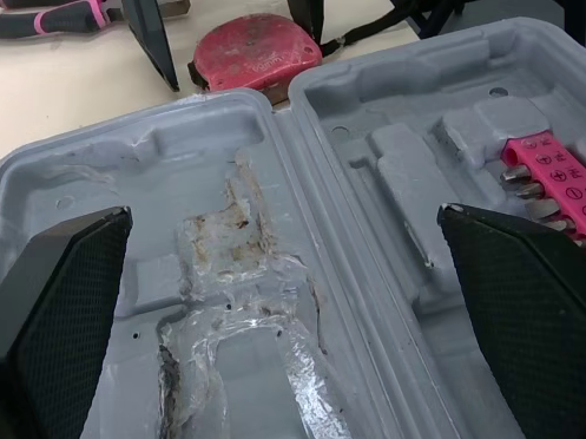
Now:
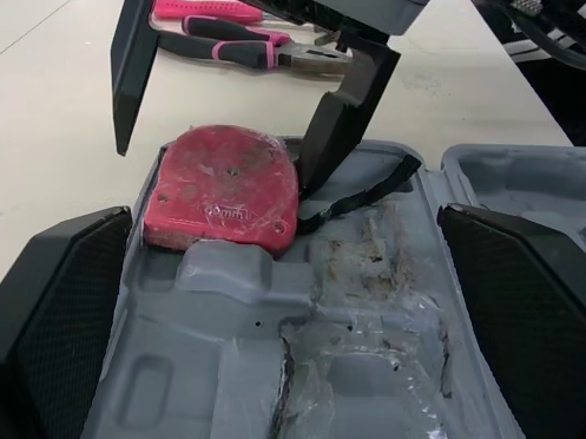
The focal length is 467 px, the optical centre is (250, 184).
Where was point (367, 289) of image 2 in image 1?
[238, 261]
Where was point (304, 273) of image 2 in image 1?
[170, 267]
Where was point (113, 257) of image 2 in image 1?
on the gripper
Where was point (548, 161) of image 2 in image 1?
[389, 65]
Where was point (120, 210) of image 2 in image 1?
on the gripper
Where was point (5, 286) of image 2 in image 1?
on the gripper
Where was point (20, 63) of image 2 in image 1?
out of view
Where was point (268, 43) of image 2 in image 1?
out of view
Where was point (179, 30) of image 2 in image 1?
out of view
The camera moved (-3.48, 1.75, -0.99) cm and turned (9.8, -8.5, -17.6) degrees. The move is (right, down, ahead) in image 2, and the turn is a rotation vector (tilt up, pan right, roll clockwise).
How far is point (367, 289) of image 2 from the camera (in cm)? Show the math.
In image 1: (238, 261)
Lens distortion: small
Corrected for the turn = (238, 261) rotated by (-9.8, 8.5, 17.6) degrees = (271, 349)
Disparity in x = 271 − 367 = -96 px
Pixels from centre = 271 − 250 = 21 px
Depth = (focal length × move right − pixels from centre × move ahead) / disparity = (467 × (-3.48) − 21 × (-0.99)) / (-96) = (-1625.16 − (-20.79)) / (-96) = -1604.37 / (-96) = 16.7 cm
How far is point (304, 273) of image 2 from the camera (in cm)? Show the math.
In image 1: (170, 267)
Lens distortion: small
Corrected for the turn = (170, 267) rotated by (-9.8, 8.5, 17.6) degrees = (203, 331)
Disparity in x = 203 − 304 = -101 px
Pixels from centre = 203 − 250 = -47 px
Depth = (focal length × move right − pixels from centre × move ahead) / disparity = (467 × (-3.48) − (-47) × (-0.99)) / (-101) = (-1625.16 − 46.53) / (-101) = -1671.69 / (-101) = 16.6 cm
